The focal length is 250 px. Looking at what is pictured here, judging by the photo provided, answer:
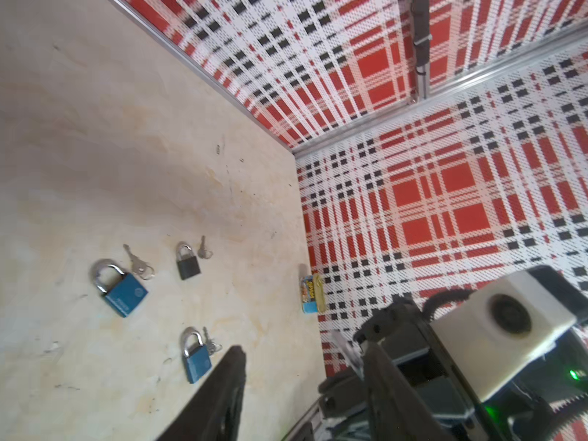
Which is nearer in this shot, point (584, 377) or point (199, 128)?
point (584, 377)

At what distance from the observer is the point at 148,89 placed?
16.53 inches

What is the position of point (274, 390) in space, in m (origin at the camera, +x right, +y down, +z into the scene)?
(-0.038, 0.326, 0.513)

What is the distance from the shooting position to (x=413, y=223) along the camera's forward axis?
0.73m

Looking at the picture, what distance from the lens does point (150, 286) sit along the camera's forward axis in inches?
13.70

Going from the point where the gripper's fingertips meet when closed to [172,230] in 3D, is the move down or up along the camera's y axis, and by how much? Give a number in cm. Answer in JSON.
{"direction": "up", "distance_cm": 3.6}

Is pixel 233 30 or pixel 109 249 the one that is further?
pixel 233 30

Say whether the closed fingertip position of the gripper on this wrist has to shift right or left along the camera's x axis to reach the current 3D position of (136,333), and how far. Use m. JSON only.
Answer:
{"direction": "left", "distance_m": 0.199}

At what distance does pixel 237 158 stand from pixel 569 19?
858 millimetres

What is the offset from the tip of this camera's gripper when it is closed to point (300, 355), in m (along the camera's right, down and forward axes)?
(0.016, 0.268, 0.533)

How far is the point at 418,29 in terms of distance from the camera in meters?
0.51

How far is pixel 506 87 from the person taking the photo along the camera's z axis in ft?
2.17

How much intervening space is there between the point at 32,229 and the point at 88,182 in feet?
0.24

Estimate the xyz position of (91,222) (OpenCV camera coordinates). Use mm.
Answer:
(-240, 2, 306)

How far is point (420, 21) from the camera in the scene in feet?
1.61

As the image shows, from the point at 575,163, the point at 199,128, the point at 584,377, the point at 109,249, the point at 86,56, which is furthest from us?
the point at 575,163

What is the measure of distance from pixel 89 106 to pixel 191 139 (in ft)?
0.53

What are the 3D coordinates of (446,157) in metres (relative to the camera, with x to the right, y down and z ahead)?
(0.449, -0.172, 0.709)

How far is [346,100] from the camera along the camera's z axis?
744 millimetres

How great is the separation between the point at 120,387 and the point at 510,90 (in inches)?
39.76

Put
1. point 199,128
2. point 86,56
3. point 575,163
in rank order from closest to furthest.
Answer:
point 86,56
point 199,128
point 575,163

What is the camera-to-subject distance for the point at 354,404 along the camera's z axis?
0.12 m

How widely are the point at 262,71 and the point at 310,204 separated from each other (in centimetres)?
43.0

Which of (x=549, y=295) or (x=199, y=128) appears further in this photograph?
(x=199, y=128)

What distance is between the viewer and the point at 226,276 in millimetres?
473

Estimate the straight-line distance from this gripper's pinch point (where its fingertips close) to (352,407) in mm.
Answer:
52

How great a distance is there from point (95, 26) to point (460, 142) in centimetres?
83.7
